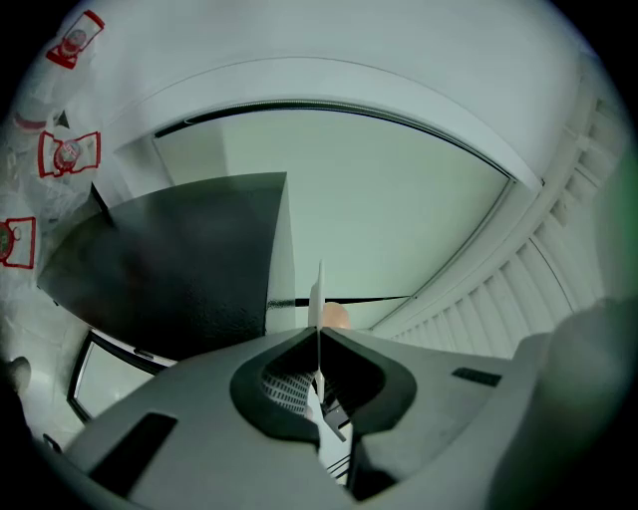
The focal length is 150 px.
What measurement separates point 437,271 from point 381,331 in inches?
77.55

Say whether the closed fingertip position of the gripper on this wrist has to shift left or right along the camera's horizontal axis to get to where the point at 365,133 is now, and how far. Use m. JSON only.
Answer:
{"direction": "right", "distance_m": 0.176}

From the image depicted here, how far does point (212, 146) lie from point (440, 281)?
7.076 feet

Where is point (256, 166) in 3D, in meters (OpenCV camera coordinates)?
(-0.246, -0.362, 0.537)

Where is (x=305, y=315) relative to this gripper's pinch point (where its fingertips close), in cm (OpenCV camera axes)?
(-16.7, 76.2, 186.1)

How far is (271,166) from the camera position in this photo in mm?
547

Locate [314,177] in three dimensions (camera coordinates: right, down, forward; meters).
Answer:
(-0.012, -0.337, 0.608)

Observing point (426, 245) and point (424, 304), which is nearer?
point (426, 245)

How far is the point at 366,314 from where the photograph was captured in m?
2.207

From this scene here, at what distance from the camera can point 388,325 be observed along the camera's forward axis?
2.515 meters

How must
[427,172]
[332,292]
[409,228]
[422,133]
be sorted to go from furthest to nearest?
[332,292] > [409,228] > [427,172] > [422,133]

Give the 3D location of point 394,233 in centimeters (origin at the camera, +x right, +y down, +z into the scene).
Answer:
(50.0, -14.4, 91.2)

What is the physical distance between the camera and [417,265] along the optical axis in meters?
1.252

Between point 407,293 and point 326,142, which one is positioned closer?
point 326,142

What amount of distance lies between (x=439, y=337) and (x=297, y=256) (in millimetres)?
2242

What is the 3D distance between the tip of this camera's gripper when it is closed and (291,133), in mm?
616

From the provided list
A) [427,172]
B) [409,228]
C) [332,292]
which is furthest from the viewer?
[332,292]

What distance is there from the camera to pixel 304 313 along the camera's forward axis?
1.893 meters

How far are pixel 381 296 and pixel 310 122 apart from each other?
1.813 meters

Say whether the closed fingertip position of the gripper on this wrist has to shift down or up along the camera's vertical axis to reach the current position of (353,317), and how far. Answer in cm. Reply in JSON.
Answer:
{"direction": "down", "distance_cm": 93.6}

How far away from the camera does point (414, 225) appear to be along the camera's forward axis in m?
0.867

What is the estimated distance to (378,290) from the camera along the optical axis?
1.588 meters

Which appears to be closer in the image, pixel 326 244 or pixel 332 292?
pixel 326 244

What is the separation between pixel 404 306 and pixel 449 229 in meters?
1.523

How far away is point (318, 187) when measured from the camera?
64.8 cm

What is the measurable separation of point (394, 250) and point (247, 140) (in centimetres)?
110.0

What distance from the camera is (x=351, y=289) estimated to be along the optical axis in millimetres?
1504
